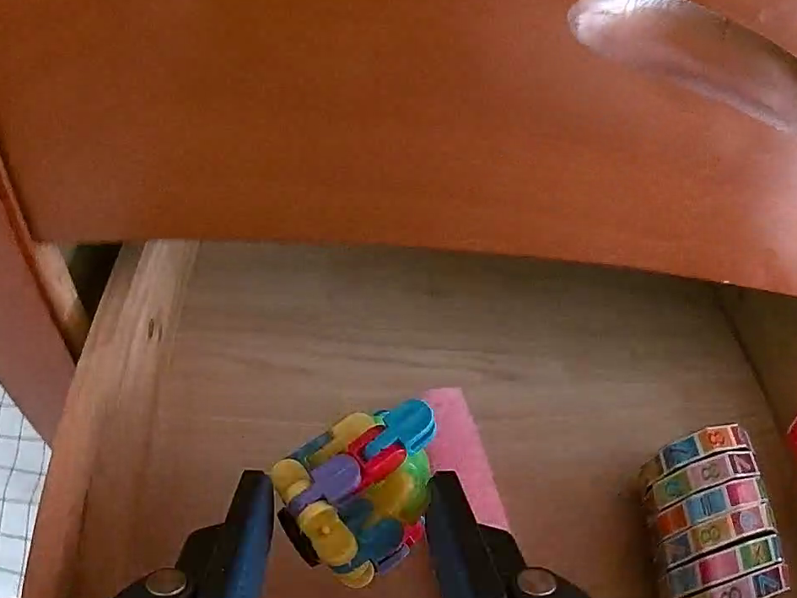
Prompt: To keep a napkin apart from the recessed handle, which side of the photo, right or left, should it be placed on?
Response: Left

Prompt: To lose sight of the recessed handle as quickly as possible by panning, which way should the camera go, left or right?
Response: Left

